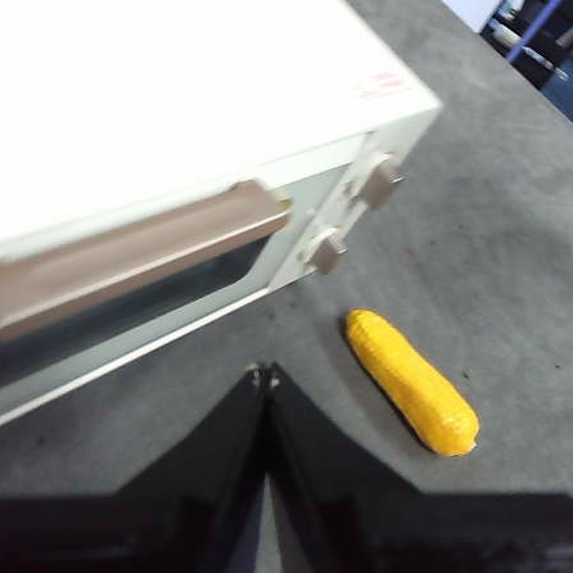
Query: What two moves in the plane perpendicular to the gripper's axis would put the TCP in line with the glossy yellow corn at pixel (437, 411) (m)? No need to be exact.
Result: Right by 0.13 metres; down by 0.18 metres
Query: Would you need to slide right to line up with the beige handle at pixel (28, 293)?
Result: No
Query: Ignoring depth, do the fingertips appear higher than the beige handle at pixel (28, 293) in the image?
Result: No
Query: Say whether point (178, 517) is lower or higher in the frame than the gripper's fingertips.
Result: Lower
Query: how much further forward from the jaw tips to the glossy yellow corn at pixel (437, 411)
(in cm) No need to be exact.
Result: 26 centimetres
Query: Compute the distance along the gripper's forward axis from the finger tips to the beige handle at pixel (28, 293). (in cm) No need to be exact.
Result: 8 centimetres
